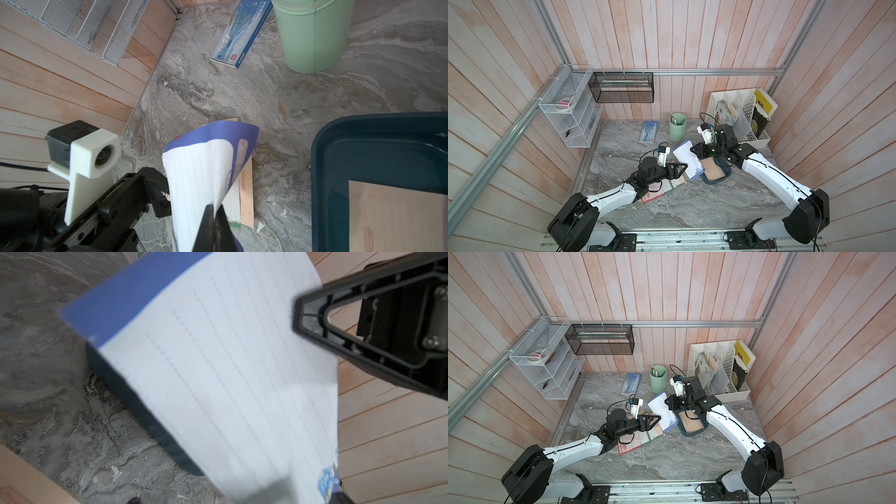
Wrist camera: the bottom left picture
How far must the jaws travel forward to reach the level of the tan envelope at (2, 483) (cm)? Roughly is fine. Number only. 4
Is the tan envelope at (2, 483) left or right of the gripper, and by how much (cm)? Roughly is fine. 15 to the left
